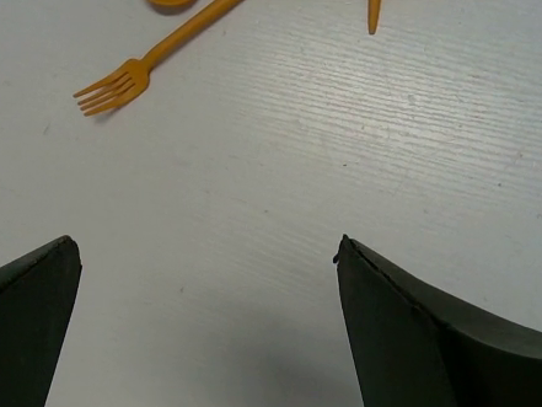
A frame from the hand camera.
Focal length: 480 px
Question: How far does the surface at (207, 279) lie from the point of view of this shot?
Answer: 28.9 centimeters, roughly.

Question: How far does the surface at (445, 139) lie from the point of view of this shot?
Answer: 26.0 centimeters, roughly.

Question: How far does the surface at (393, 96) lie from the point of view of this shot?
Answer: 26.5 centimeters, roughly.

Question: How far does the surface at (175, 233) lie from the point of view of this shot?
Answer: 29.3 centimeters, roughly.

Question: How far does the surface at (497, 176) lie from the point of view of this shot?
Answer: 25.4 centimeters, roughly.

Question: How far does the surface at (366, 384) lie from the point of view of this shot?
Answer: 12.3 centimeters, roughly.

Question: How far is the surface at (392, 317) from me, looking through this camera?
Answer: 10.4 centimeters or so.

